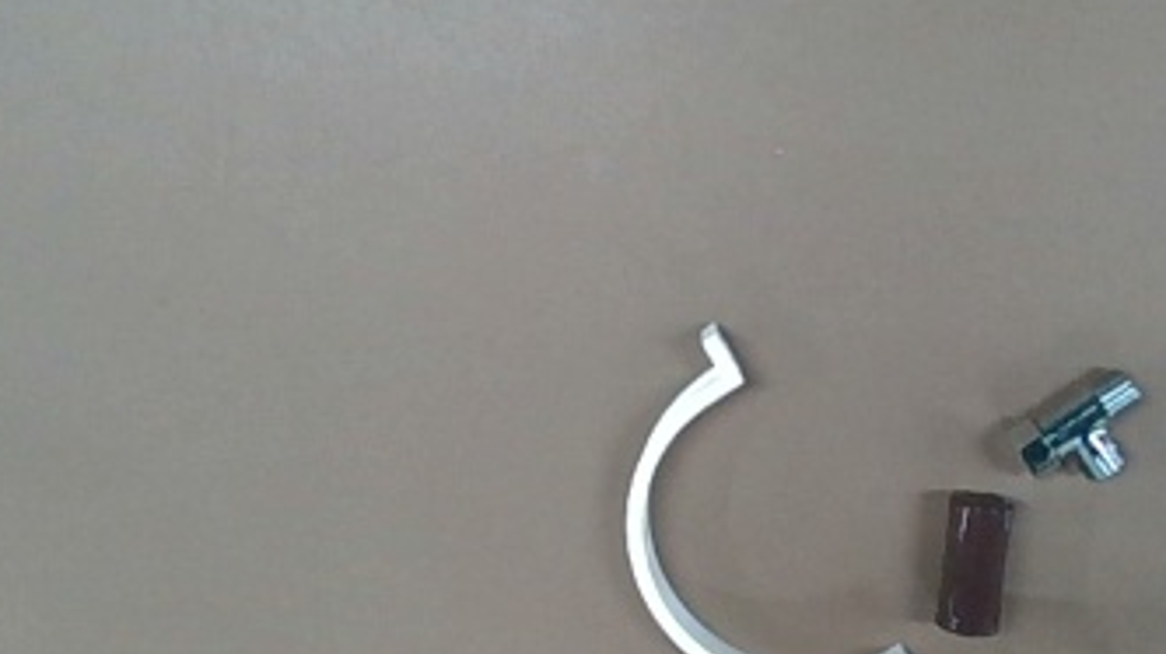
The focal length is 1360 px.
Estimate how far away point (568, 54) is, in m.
0.601
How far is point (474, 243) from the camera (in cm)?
62.2
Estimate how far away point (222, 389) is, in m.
0.646
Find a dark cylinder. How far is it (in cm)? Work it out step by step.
Pixel: (975, 547)
Edge pixels: (964, 635), (983, 493)
Apparent size = sqrt((983 - 964)^2 + (635 - 493)^2) = 143 px
Real size: about 6.5 cm
Distance from the camera = focal length * real size / apparent size = 1360 * 6.5 / 143 = 61.8 cm
